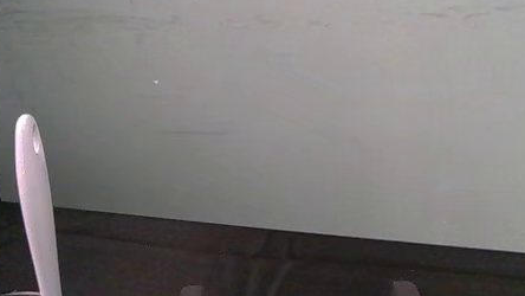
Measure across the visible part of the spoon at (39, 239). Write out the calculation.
True span: about 1.2 cm
Endpoints: (27, 241), (56, 237)
Apparent span = sqrt((56 - 27)^2 + (241 - 237)^2) = 29 px
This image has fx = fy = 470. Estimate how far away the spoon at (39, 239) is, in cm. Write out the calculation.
Distance from the camera = focal length * true span / apparent span = 470 * 1.2 / 29 = 19.4 cm
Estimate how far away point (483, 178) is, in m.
0.70
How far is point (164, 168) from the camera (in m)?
0.84
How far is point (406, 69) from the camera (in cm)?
66.0
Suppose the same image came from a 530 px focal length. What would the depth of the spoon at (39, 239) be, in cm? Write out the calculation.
Distance from the camera = focal length * true span / apparent span = 530 * 1.2 / 29 = 21.9 cm
